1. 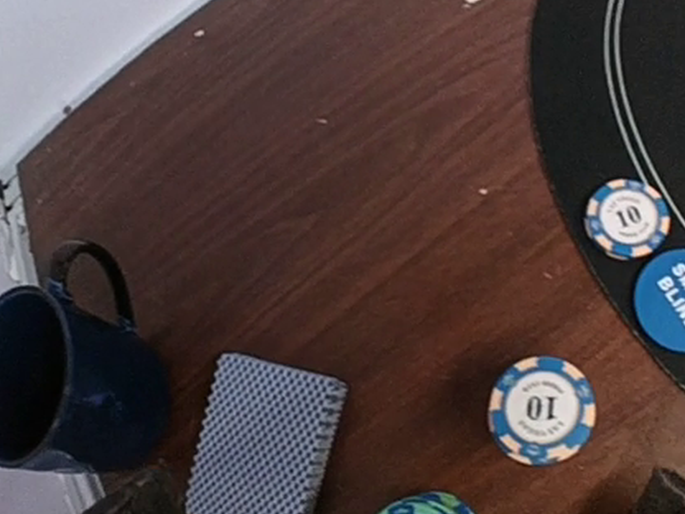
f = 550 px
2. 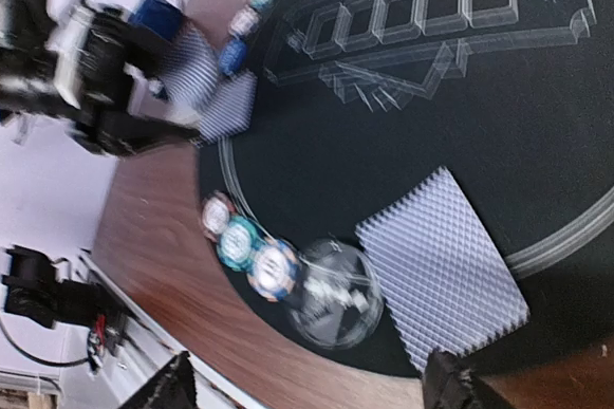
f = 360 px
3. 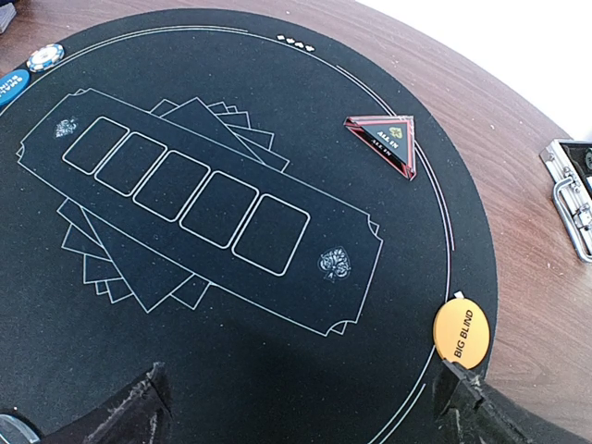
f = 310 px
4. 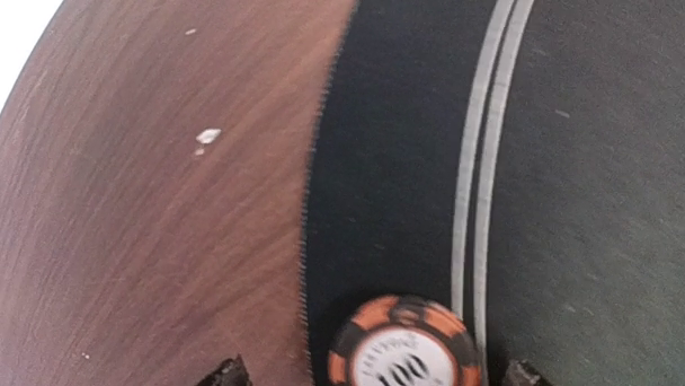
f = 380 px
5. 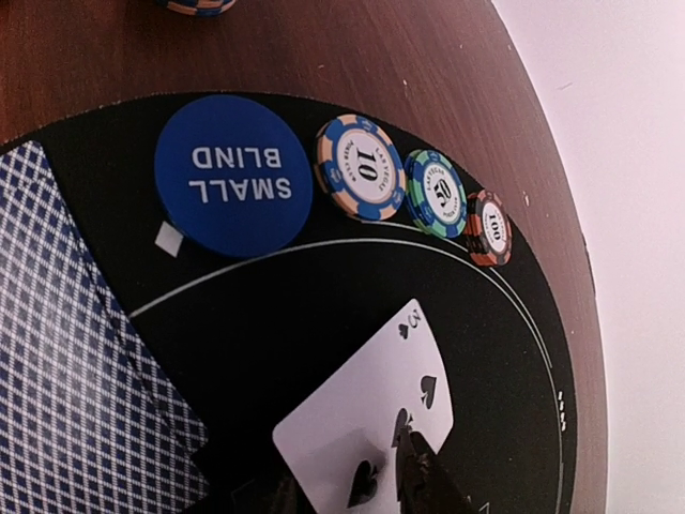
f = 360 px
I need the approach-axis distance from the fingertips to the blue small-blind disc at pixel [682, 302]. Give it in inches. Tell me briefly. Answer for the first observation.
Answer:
About 5.2 inches, forward only.
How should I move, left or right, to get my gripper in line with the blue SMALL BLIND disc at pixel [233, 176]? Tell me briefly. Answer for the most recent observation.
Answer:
Left for the blue SMALL BLIND disc at pixel [233, 176].
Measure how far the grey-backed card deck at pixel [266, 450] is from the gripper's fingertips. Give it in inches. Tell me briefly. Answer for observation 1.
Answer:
6.5 inches away.
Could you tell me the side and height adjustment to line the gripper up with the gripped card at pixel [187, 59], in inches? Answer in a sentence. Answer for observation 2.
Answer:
Go 3.5 inches left and 2.9 inches up.
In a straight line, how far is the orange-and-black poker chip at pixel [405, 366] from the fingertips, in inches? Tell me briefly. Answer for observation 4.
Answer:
0.4 inches from the fingertips.
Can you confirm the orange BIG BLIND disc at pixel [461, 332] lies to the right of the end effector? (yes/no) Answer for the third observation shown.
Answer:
yes
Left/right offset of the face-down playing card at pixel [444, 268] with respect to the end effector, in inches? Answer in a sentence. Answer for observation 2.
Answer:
It comes to 2.6 inches right.
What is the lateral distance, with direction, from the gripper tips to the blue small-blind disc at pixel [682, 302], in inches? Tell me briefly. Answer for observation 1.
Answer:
Roughly 5.0 inches right.
